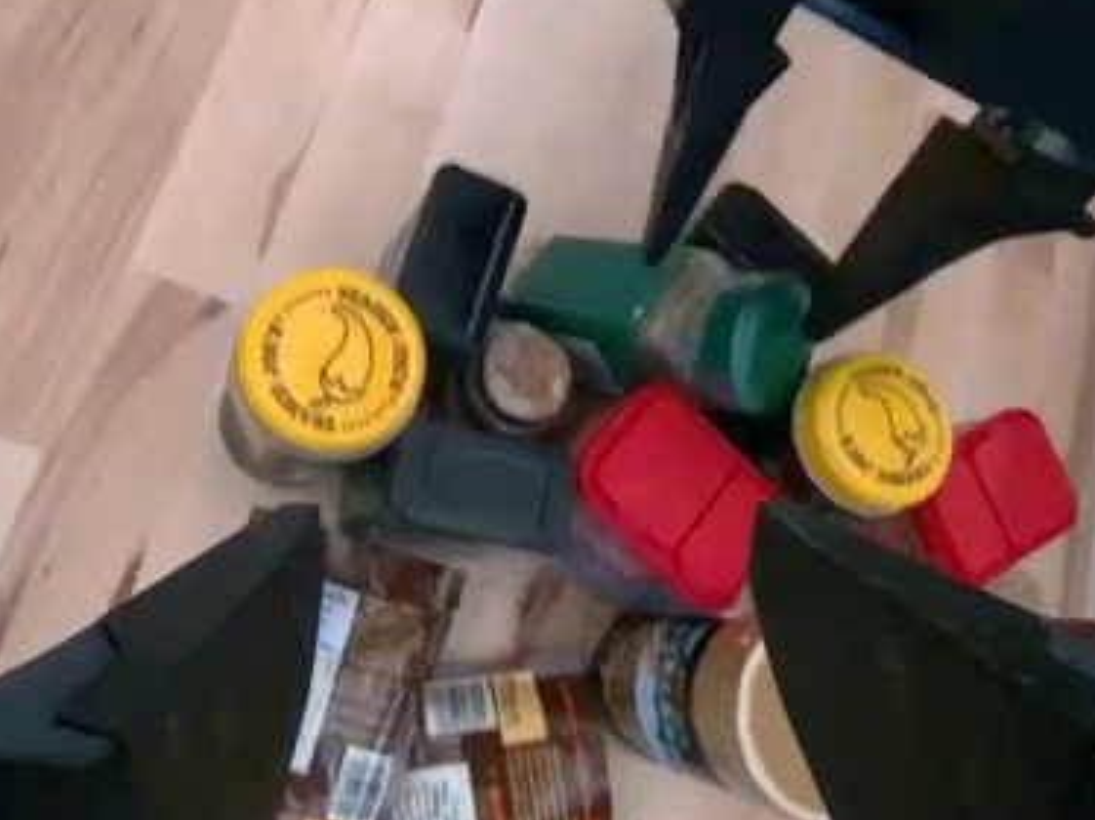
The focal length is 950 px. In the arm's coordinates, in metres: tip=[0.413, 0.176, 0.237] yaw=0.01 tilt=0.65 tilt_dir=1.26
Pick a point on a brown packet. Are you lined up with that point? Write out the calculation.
Brown packet: pixel (502, 803)
Going straight down, the gripper lands at: (330, 609)
Error right in the picture ≈ 0.059 m
Error up in the picture ≈ -0.065 m
Picture right, in the arm's axes = (cos(yaw), sin(yaw)) = (cos(0.01), sin(0.01)) = (1.000, 0.010)
Picture up, in the arm's axes = (-sin(yaw), cos(yaw)) = (-0.010, 1.000)
Move = error right * picture right + error up * picture up = 0.059 * (1.000, 0.010) + (-0.065) * (-0.010, 1.000) = (0.060, -0.064) m
Goal = tip + move = (0.413, 0.176) + (0.060, -0.064) = (0.473, 0.112) m
Length of the move = sqrt(0.060^2 + (-0.064)^2) = 0.088 m
Lined up (within 0.02 m)? 0.088 >= 0.02, so no
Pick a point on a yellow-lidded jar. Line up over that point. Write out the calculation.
Yellow-lidded jar: pixel (326, 382)
Going straight down, the gripper lands at: (330, 609)
Error right in the picture ≈ -0.013 m
Error up in the picture ≈ 0.054 m
Picture right, in the arm's axes = (cos(yaw), sin(yaw)) = (cos(0.01), sin(0.01)) = (1.000, 0.010)
Picture up, in the arm's axes = (-sin(yaw), cos(yaw)) = (-0.010, 1.000)
Move = error right * picture right + error up * picture up = -0.013 * (1.000, 0.010) + 0.054 * (-0.010, 1.000) = (-0.014, 0.054) m
Goal = tip + move = (0.413, 0.176) + (-0.014, 0.054) = (0.399, 0.230) m
Length of the move = sqrt((-0.014)^2 + 0.054^2) = 0.056 m
Lined up to begin with (within 0.02 m)? 0.056 >= 0.02, so no
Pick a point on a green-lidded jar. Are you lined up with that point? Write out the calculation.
Green-lidded jar: pixel (689, 320)
Going straight down, the gripper lands at: (330, 609)
Error right in the picture ≈ 0.097 m
Error up in the picture ≈ 0.084 m
Picture right, in the arm's axes = (cos(yaw), sin(yaw)) = (cos(0.01), sin(0.01)) = (1.000, 0.010)
Picture up, in the arm's axes = (-sin(yaw), cos(yaw)) = (-0.010, 1.000)
Move = error right * picture right + error up * picture up = 0.097 * (1.000, 0.010) + 0.084 * (-0.010, 1.000) = (0.096, 0.085) m
Goal = tip + move = (0.413, 0.176) + (0.096, 0.085) = (0.509, 0.261) m
Length of the move = sqrt(0.096^2 + 0.085^2) = 0.128 m
Lined up (within 0.02 m)? 0.128 >= 0.02, so no
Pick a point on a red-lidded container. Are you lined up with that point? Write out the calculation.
Red-lidded container: pixel (671, 487)
Going straight down, the gripper lands at: (330, 609)
Error right in the picture ≈ 0.095 m
Error up in the picture ≈ 0.035 m
Picture right, in the arm's axes = (cos(yaw), sin(yaw)) = (cos(0.01), sin(0.01)) = (1.000, 0.010)
Picture up, in the arm's axes = (-sin(yaw), cos(yaw)) = (-0.010, 1.000)
Move = error right * picture right + error up * picture up = 0.095 * (1.000, 0.010) + 0.035 * (-0.010, 1.000) = (0.095, 0.036) m
Goal = tip + move = (0.413, 0.176) + (0.095, 0.036) = (0.508, 0.212) m
Length of the move = sqrt(0.095^2 + 0.036^2) = 0.102 m
Lined up (within 0.02 m)? 0.102 >= 0.02, so no
